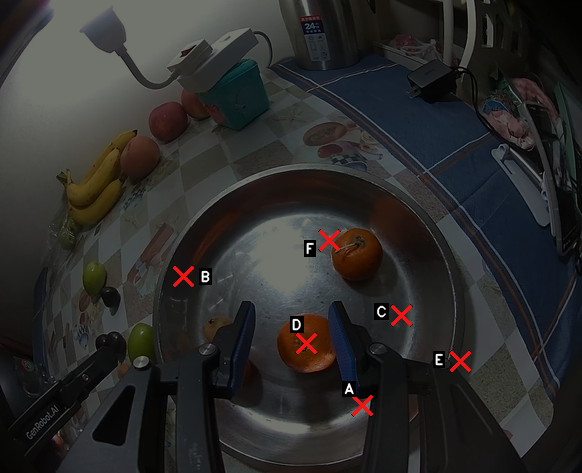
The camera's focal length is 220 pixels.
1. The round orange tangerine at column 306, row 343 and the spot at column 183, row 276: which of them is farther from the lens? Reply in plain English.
Looking at the round orange tangerine at column 306, row 343 and the spot at column 183, row 276, the one further back is the spot at column 183, row 276.
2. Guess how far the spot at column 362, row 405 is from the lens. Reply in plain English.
The distance from the camera to the spot at column 362, row 405 is 12.6 centimetres.
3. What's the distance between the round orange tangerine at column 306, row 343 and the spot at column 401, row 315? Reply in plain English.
The distance from the round orange tangerine at column 306, row 343 to the spot at column 401, row 315 is 7.5 centimetres.
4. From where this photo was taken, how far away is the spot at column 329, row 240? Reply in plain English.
In this image, the depth of the spot at column 329, row 240 is roughly 18.2 centimetres.
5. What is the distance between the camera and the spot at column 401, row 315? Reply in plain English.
From the lens, the spot at column 401, row 315 is about 14.5 centimetres away.
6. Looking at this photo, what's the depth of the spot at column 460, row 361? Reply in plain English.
Relative to the camera, the spot at column 460, row 361 sits at a depth of 11.6 centimetres.
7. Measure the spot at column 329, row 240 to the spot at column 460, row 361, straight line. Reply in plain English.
The direct distance between the spot at column 329, row 240 and the spot at column 460, row 361 works out to 14.9 centimetres.
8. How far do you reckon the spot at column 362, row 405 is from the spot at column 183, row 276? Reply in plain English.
As the crow flies, the spot at column 362, row 405 to the spot at column 183, row 276 is 18.1 centimetres.
